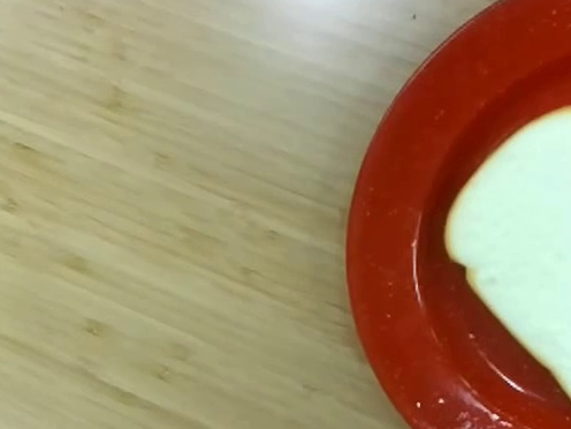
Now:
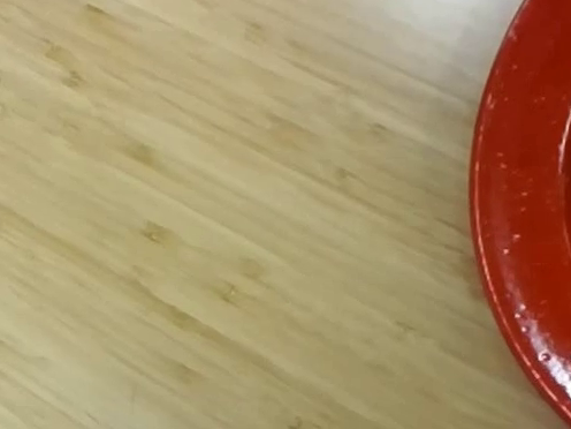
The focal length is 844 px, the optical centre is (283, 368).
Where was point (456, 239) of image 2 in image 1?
[341, 316]
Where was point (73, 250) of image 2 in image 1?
[24, 347]
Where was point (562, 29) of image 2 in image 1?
[403, 157]
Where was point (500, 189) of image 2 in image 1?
[371, 281]
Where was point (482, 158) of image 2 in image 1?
[355, 258]
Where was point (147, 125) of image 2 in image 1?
[79, 240]
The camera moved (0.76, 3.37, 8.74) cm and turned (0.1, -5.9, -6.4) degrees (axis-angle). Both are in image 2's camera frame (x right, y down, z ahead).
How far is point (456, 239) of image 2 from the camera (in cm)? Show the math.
Same point in image 1: (341, 316)
Lens distortion: small
Without the rotation = (341, 316) rotated by (-0.1, 5.9, 6.4) degrees = (435, 329)
Disparity in y = 329 - 239 = 90 px
Pixels from centre = 329 - 368 = -39 px
Depth = (focal length * move down - pixels from centre * move ahead) / disparity = (844 * 3.37 - (-39) * 8.74) / 90 = (2844.28 - (-340.86)) / 90 = 3185.14 / 90 = 35.4 cm
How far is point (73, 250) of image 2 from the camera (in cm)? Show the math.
Same point in image 1: (24, 347)
Lens distortion: small
Without the rotation = (24, 347) rotated by (-0.1, 5.9, 6.4) degrees = (120, 326)
Disparity in y = 326 - 250 = 76 px
Pixels from centre = 326 - 368 = -42 px
Depth = (focal length * move down - pixels from centre * move ahead) / disparity = (844 * 3.37 - (-42) * 8.74) / 76 = (2844.28 - (-367.08)) / 76 = 3211.36 / 76 = 42.3 cm
